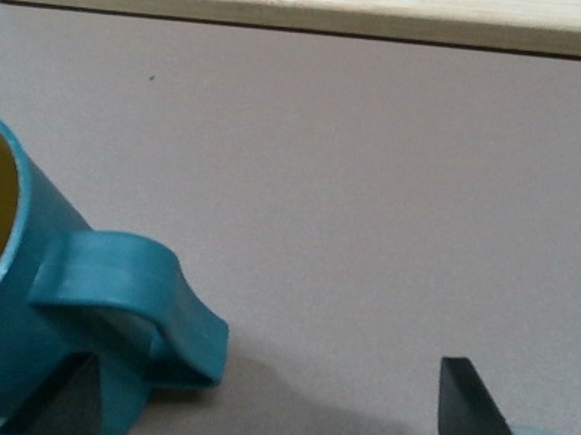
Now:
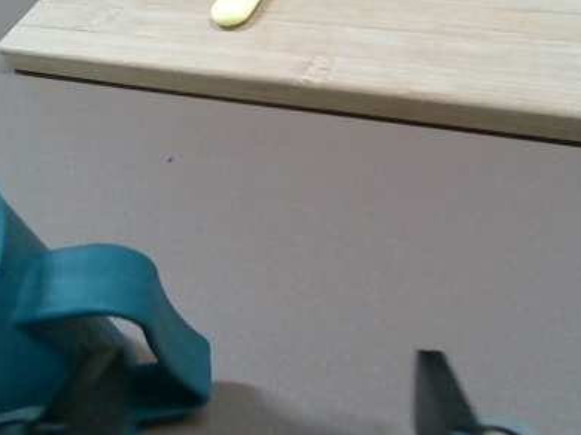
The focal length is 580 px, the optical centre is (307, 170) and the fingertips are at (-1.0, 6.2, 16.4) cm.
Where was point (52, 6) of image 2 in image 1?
out of view
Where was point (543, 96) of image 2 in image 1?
[498, 8]
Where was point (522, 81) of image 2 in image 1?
out of view
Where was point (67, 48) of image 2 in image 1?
out of view
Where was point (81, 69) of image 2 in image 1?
out of view
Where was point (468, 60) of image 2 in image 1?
out of view
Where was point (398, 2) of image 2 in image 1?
out of view
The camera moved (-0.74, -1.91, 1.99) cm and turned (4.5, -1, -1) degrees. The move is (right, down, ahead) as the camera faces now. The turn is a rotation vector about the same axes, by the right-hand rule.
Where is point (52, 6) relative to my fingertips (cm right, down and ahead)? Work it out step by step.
In image 1: out of view, so can't triangulate
Depth ≈ 33.2 cm
Right of the camera ≈ -14.7 cm
Down from the camera ≈ -9.5 cm
From the fingertips = (right, down, depth) − fingertips = (-14.7, -9.5, 33.2) − (-1.0, 6.2, 16.4) = (-13.7, -15.7, 16.8) cm
Is that point where the fingertips would close? no
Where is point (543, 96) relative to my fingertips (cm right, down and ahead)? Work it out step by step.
In image 1: (498, 8)
Lens distortion: small
With the camera's turn undone = (498, 8) rotated by (-4.5, 1, 1) degrees = (508, 59)
Parallax in y = 59 − 96 = -37 px
Pixels from centre = 59 − 170 = -111 px
Depth = (focal length × move down − pixels from centre × move ahead) / parallax = (580 × (-1.91) − (-111) × 1.99) / (-37) = (-1107.8 − (-220.89)) / (-37) = -886.91 / (-37) = 24.0 cm
Right of the camera = (x − centre x) × depth / focal length = (543 − 307) × 24.0 / 580 = 9.8 cm
Down from the camera = (y − centre y) × depth / focal length = (96 − 170) × 24.0 / 580 = -3.1 cm
From the fingertips = (right, down, depth) − fingertips = (9.8, -3.1, 24.0) − (-1.0, 6.2, 16.4) = (10.8, -9.3, 7.6) cm
Is that point where the fingertips would close? no
